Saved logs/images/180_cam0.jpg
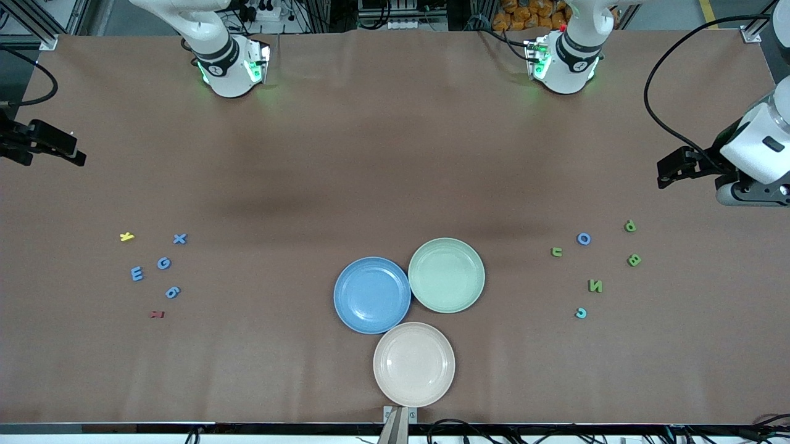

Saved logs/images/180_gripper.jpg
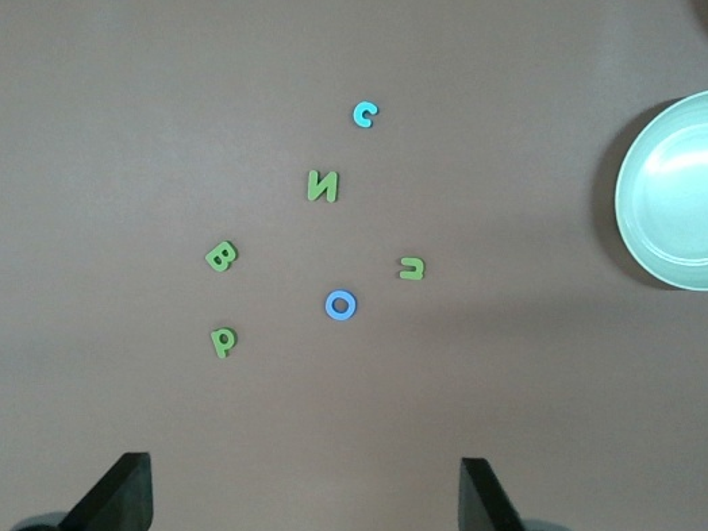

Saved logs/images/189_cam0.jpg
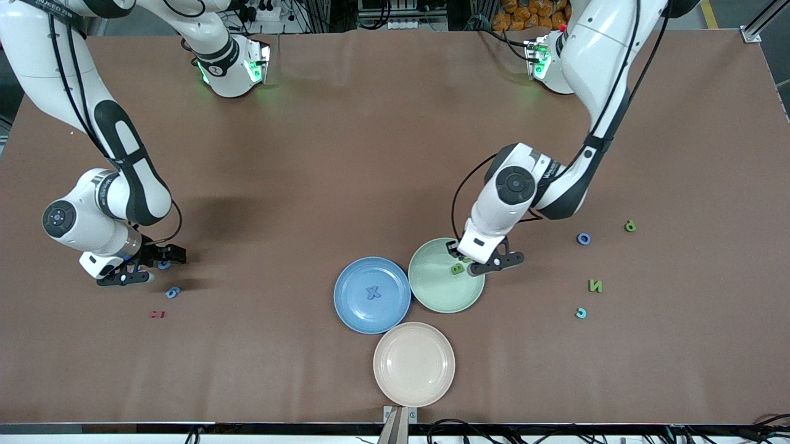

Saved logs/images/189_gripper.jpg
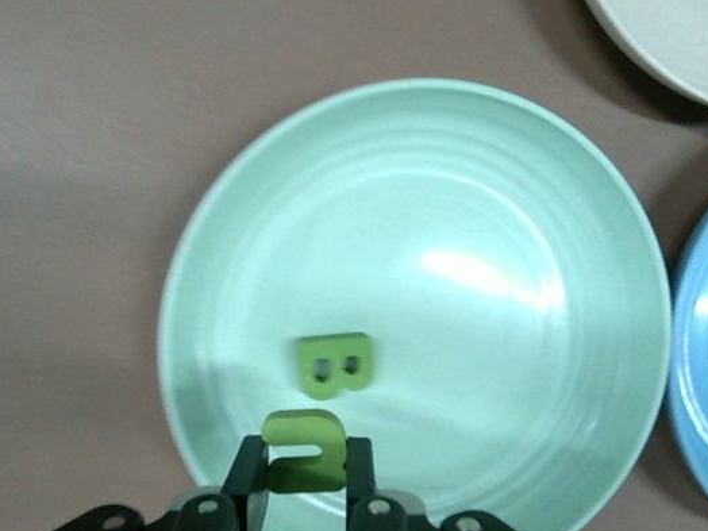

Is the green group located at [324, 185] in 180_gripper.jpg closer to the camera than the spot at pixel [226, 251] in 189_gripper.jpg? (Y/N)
N
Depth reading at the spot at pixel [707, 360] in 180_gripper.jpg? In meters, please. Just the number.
0.575
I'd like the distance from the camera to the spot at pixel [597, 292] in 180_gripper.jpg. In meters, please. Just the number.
0.568
